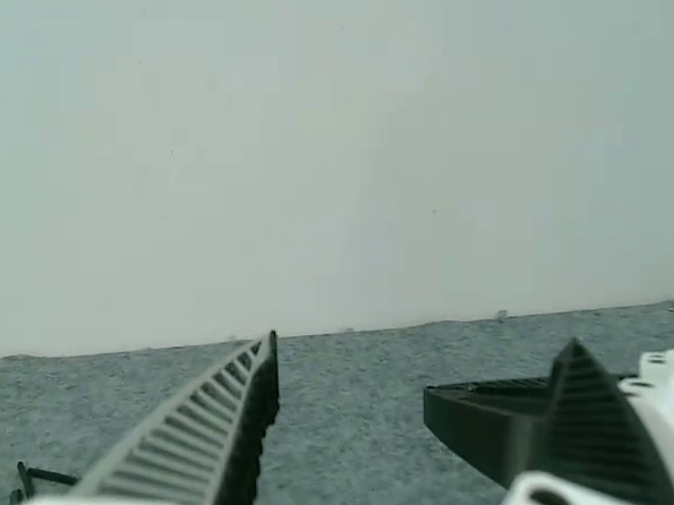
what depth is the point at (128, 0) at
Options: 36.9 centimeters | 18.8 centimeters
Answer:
36.9 centimeters
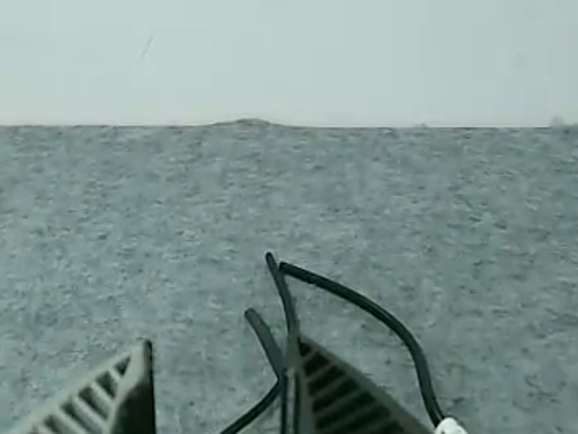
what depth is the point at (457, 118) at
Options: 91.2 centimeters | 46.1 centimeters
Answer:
46.1 centimeters
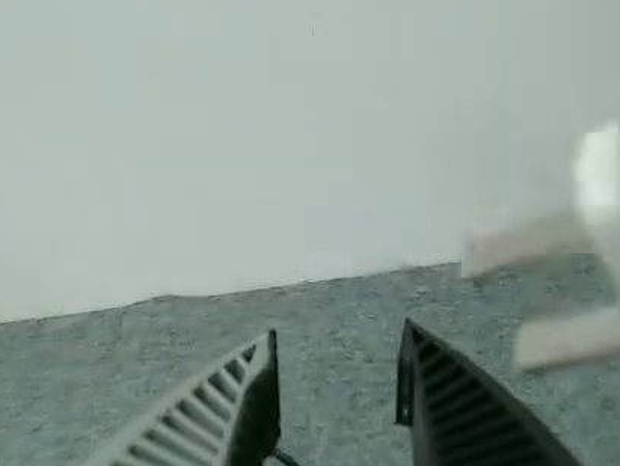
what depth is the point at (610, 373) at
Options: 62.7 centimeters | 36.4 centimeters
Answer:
36.4 centimeters
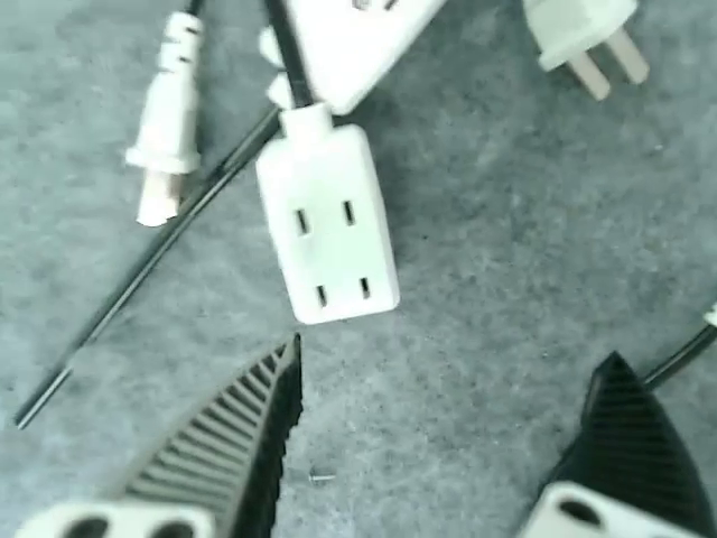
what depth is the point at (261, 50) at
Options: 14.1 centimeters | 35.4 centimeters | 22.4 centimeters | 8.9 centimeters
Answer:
14.1 centimeters
